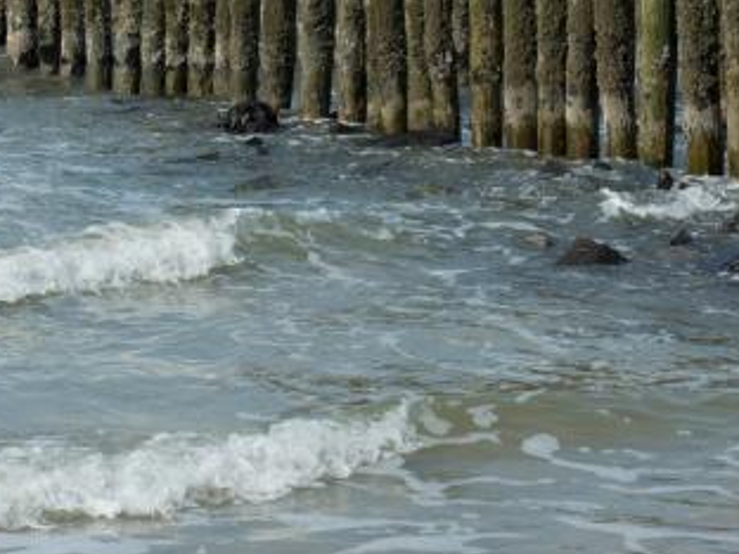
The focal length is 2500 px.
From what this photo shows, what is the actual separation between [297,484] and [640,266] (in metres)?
4.70

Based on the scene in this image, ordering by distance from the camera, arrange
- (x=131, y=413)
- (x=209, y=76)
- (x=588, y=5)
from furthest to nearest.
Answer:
(x=209, y=76), (x=588, y=5), (x=131, y=413)

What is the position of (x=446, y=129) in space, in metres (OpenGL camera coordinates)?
(0.50, 0.97, -16.37)

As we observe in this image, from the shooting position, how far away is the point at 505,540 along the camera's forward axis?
741 cm

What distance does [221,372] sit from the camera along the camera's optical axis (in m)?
9.79

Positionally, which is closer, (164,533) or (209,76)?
(164,533)

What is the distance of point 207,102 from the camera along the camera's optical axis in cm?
1843

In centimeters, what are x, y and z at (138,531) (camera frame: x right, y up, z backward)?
(-68, -75, -741)

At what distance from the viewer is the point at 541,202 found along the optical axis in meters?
14.3

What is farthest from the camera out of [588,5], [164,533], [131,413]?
[588,5]

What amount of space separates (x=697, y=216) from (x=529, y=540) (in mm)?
6539

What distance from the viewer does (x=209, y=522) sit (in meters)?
7.55

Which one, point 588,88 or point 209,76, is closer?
point 588,88

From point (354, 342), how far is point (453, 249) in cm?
252

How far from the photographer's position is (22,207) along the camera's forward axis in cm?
1396

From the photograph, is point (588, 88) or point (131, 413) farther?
point (588, 88)

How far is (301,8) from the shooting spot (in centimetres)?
1736

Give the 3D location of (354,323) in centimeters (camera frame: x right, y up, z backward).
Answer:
(-7, -20, -1094)

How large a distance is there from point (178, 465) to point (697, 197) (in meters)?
6.63

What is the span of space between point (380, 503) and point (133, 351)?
2.61 metres

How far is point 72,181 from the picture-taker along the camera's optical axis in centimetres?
1505

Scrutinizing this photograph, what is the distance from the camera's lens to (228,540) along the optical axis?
288 inches

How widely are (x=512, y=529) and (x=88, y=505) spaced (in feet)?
4.21
